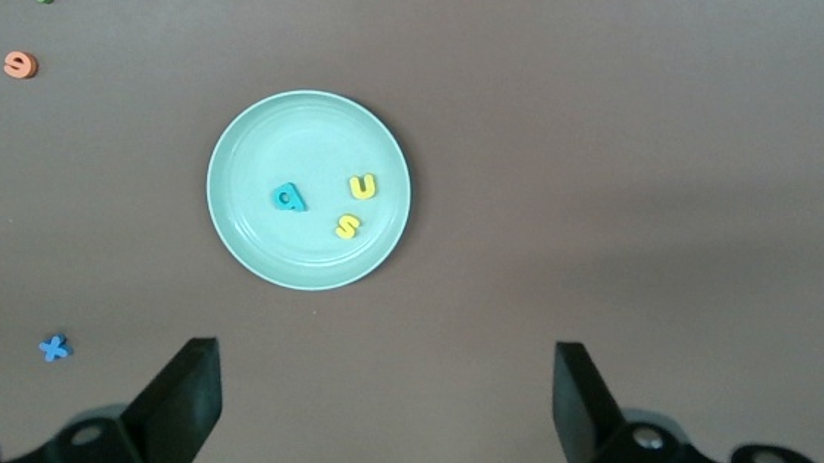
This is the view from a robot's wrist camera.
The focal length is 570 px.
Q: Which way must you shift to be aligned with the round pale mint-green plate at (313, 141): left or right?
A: left
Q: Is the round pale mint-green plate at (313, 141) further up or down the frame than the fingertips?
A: up
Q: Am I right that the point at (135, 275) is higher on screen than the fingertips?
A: yep
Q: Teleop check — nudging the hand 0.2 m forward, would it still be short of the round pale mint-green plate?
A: yep
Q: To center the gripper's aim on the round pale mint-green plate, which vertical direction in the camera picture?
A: up
